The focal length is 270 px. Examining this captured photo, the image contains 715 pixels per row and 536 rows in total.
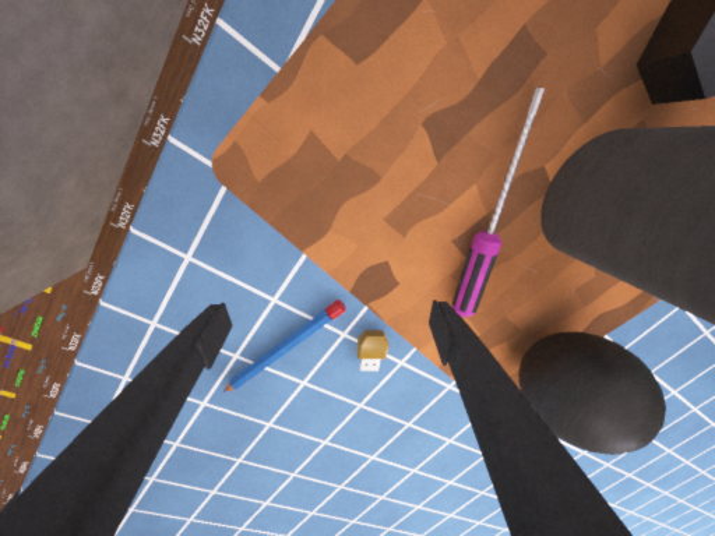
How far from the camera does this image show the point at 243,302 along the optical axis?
150mm

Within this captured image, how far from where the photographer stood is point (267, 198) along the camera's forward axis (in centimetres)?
12.7

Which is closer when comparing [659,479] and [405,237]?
[405,237]

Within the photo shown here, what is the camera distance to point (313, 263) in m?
0.145

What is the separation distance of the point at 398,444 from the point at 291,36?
272mm

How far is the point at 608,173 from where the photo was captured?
114mm

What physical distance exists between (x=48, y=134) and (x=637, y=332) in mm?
805

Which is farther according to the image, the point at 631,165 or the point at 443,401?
the point at 443,401

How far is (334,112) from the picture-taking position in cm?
11.5

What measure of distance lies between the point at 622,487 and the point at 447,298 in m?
0.371

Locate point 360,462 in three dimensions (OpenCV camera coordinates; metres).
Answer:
(0.003, 0.167, 0.230)

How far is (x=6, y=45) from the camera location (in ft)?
1.083

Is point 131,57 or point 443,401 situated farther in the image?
point 131,57

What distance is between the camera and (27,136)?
41.4 centimetres

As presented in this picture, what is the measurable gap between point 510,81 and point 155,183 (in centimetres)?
16.3

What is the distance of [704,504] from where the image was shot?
360 mm

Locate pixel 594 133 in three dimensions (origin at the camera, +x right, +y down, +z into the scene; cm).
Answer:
(11.6, -6.6, 13.1)
